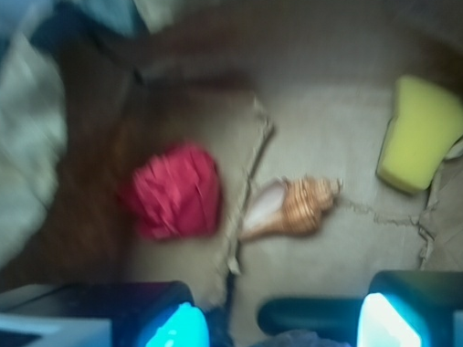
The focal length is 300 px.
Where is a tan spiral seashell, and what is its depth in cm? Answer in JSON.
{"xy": [289, 208], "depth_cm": 16.2}
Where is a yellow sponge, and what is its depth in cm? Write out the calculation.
Pixel: (431, 118)
Edges: (414, 192), (438, 87)
Apparent span = sqrt((438 - 414)^2 + (192 - 87)^2) = 108 px
Physical span ≈ 5.9 cm
Depth = focal length * physical span / apparent span = 300 * 5.9 / 108 = 16.4 cm
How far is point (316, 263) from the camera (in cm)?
18.4
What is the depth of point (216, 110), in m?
0.201
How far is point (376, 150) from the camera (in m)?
0.186
